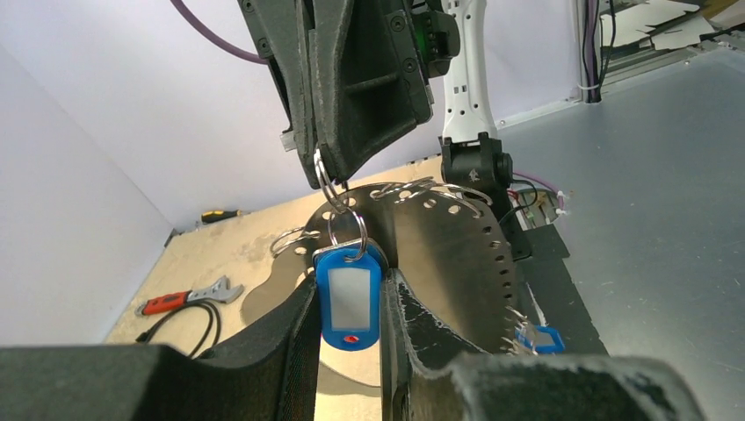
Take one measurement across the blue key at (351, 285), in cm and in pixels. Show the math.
Real size ≈ 3.7 cm
Endpoints: (347, 242), (359, 349)
Size in pixels = √((359 - 347)² + (349 - 242)²) = 108 px
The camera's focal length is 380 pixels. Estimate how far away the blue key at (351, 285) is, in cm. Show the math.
Depth = focal length × real size / size in pixels = 380 × 3.7 / 108 = 13.0 cm
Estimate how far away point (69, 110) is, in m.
0.807
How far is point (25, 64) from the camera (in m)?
0.746
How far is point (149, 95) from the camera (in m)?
0.779
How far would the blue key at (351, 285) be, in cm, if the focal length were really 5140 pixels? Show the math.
Depth = focal length × real size / size in pixels = 5140 × 3.7 / 108 = 176.1 cm
